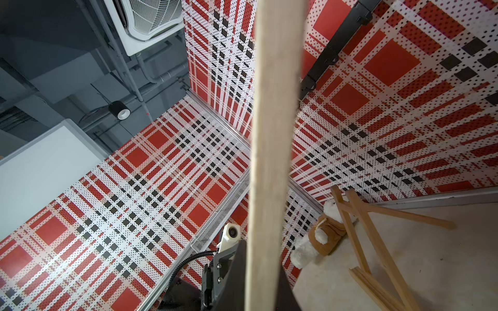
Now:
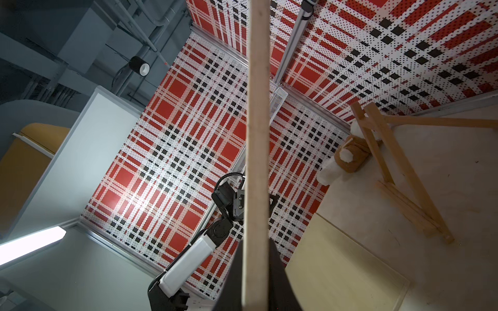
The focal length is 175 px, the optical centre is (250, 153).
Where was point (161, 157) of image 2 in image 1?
[114, 210]
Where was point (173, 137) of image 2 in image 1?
[137, 188]
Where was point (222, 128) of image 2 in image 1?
[195, 187]
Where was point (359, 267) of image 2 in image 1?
out of view
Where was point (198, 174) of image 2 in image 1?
[155, 238]
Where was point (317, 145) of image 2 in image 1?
[290, 220]
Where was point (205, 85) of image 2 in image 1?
[187, 141]
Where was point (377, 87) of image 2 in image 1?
[345, 174]
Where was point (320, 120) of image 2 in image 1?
[293, 195]
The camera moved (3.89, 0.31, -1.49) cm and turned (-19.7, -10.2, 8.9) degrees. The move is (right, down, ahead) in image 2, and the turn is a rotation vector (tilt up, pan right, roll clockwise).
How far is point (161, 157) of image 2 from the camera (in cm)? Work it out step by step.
In image 1: (114, 210)
Lens distortion: small
With the camera's turn undone = (114, 210) rotated by (19.7, 10.2, -8.9) degrees = (169, 160)
Shift in x = 169 - 161 = 8 px, too small to triangulate
Depth: about 83.8 cm
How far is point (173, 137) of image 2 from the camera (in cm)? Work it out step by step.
In image 1: (137, 188)
Lens distortion: small
With the camera's turn undone = (137, 188) rotated by (19.7, 10.2, -8.9) degrees = (180, 140)
Shift in x = 180 - 173 = 7 px, too small to triangulate
Depth: about 84.1 cm
